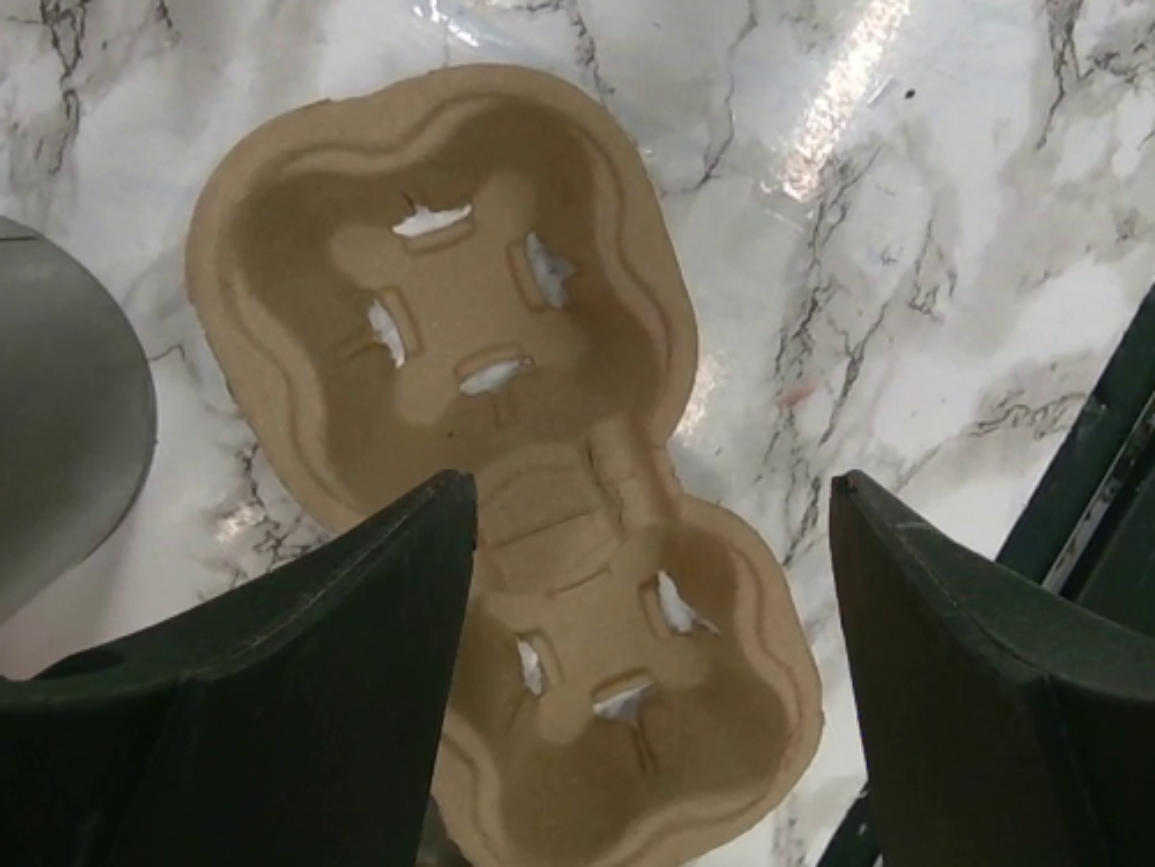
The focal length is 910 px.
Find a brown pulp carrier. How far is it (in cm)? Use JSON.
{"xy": [437, 276], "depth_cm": 24.6}
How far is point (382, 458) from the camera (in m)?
0.233
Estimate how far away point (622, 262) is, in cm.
21.6
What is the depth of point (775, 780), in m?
0.249
